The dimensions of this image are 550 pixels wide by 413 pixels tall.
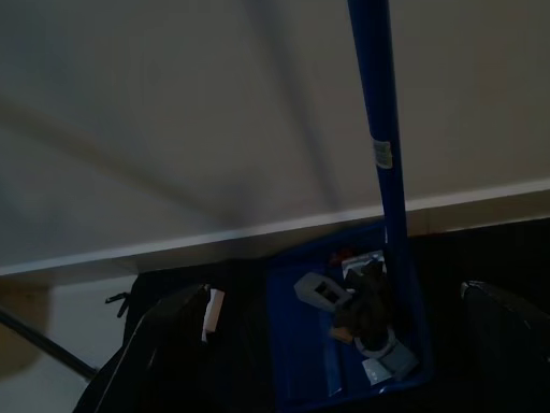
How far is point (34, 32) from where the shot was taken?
400mm

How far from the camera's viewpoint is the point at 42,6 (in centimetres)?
37.8

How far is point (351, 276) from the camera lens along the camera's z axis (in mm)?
681

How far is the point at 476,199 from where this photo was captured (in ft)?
2.080

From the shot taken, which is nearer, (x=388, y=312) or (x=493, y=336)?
(x=493, y=336)

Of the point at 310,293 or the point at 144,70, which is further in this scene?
the point at 310,293

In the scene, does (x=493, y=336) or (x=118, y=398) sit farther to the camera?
(x=493, y=336)

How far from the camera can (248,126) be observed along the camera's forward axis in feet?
1.650

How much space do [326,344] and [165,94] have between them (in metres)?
0.458

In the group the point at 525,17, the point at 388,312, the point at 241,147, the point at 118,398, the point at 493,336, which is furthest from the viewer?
the point at 388,312

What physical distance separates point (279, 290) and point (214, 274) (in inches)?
5.39

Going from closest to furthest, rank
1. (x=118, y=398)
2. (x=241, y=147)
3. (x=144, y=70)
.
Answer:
(x=118, y=398)
(x=144, y=70)
(x=241, y=147)

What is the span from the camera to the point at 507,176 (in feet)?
1.950

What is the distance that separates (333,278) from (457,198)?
23.4cm

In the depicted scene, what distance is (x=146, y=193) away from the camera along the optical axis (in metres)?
0.632

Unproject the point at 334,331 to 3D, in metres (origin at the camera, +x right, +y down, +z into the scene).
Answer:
(0.095, 0.200, 0.685)

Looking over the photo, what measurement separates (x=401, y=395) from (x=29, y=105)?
613mm

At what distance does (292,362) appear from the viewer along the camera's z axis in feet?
2.304

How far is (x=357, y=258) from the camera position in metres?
0.703

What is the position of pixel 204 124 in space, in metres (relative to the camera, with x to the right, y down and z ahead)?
(-0.079, -0.093, 0.500)

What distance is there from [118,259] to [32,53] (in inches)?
18.57

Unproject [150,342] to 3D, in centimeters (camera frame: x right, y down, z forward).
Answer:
(-2.3, 2.6, 8.2)

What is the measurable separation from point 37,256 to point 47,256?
0.074 ft
